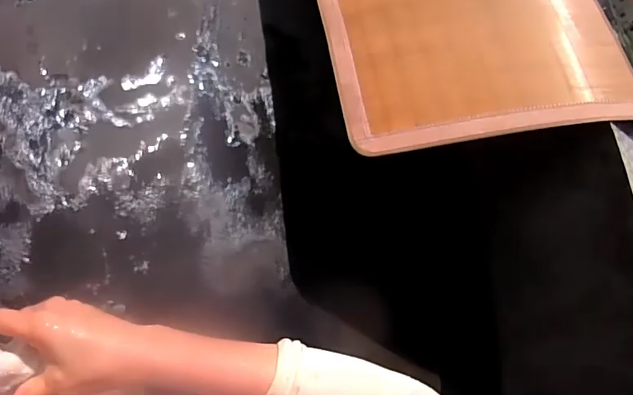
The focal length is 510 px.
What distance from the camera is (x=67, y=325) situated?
0.992 feet

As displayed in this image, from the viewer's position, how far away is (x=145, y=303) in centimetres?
124.7

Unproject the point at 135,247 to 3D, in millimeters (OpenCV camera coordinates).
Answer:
(-488, 133, 1292)

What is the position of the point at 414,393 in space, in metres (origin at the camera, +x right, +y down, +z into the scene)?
(0.079, 0.144, 0.358)

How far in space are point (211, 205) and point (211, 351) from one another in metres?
1.119

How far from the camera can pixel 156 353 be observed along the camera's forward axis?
0.323 metres

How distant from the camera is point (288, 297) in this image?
1.404 metres

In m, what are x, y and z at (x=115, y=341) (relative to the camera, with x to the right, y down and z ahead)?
(-0.134, 0.098, 0.312)

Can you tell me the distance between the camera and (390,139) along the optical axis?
119.9 cm

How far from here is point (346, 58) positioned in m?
1.346

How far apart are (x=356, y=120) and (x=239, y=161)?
43.3 cm

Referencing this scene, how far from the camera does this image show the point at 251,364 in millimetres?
346

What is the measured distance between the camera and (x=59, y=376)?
0.297 meters

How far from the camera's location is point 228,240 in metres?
1.392
